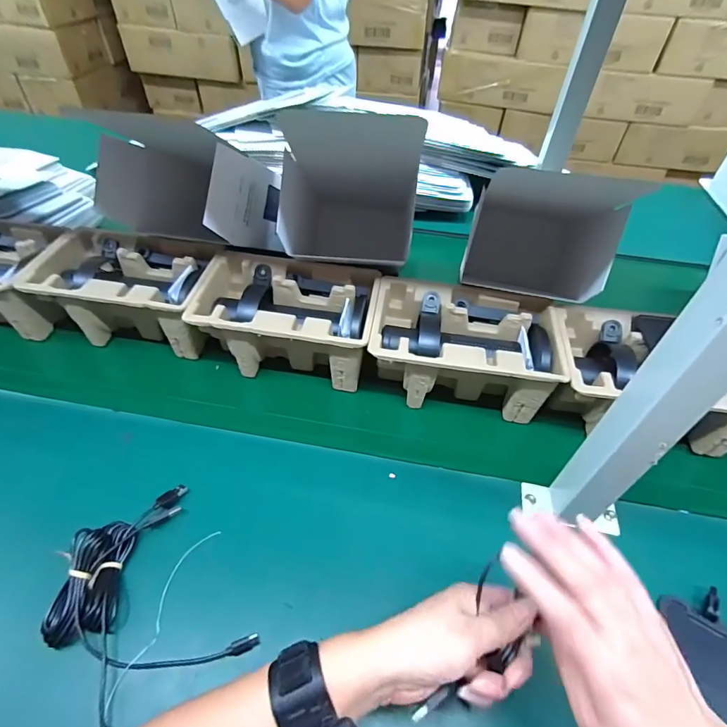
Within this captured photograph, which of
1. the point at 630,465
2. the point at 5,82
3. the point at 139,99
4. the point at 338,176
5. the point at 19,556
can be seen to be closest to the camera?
the point at 630,465

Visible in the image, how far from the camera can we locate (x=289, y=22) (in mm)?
1091

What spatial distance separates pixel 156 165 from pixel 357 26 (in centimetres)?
136.6

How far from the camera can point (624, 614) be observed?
0.890 ft

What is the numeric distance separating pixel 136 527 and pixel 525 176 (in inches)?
30.57

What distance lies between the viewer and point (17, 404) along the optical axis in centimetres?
53.5

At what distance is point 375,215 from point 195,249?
1.119 feet

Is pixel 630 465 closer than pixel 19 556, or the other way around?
pixel 630 465

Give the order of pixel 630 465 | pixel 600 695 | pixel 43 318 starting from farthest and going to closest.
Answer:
pixel 43 318
pixel 630 465
pixel 600 695

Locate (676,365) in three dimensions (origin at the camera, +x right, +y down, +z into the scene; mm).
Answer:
(214, 0, 301)

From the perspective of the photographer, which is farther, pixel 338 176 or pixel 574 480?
pixel 338 176

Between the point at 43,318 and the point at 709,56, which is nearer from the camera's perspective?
the point at 43,318

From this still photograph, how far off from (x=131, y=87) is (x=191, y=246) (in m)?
1.916

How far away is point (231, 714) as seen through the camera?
29.1cm

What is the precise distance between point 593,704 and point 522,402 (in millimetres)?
314

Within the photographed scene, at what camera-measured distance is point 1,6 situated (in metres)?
1.547

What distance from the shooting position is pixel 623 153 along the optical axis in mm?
1770

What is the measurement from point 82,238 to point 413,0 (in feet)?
4.910

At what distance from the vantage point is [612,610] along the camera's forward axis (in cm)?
27.1

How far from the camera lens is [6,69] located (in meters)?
1.718

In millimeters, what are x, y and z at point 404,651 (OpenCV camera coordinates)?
(27, 186, 296)

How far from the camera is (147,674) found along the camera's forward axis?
37.9cm

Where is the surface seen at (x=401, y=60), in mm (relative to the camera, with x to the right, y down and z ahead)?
(146, -1180, 1641)
